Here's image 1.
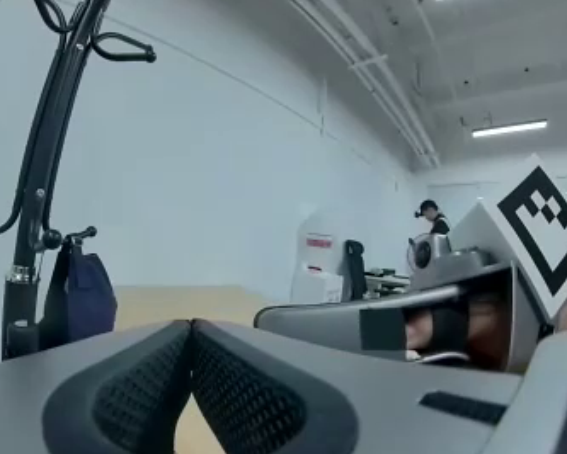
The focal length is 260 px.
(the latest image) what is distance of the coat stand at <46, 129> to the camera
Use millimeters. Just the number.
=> 251
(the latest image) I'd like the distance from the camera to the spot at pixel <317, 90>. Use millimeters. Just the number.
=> 2473
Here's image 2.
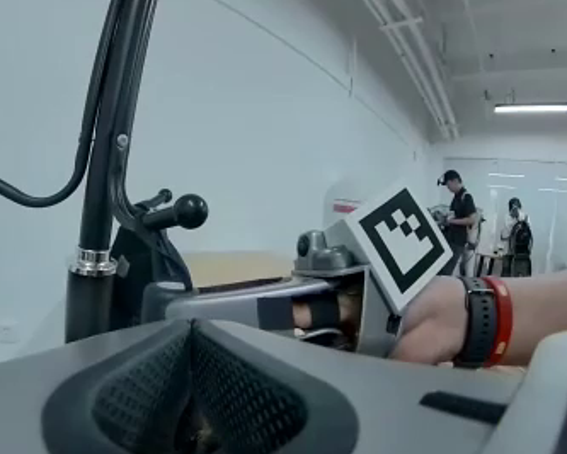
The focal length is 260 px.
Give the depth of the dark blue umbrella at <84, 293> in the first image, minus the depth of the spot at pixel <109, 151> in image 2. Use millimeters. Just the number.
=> 144
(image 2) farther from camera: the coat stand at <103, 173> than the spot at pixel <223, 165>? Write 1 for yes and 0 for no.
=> 0
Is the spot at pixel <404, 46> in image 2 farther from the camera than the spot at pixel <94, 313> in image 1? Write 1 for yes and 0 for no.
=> 1
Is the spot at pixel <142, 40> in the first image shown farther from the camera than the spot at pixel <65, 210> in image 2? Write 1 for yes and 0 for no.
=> 1
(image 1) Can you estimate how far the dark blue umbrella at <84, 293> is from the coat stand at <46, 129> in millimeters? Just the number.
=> 275
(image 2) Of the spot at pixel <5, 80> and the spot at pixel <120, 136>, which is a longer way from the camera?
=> spot at pixel <5, 80>
